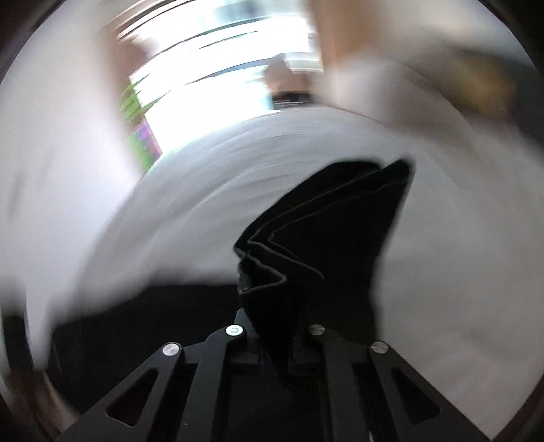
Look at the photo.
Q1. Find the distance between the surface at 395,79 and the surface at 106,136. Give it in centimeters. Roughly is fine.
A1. 217

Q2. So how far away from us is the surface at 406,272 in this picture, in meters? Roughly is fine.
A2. 0.25

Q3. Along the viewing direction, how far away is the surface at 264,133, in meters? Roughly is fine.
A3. 0.84

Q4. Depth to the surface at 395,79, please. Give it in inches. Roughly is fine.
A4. 21

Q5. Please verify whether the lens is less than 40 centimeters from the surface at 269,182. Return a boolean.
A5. False

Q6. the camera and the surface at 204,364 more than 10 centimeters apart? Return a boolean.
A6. False

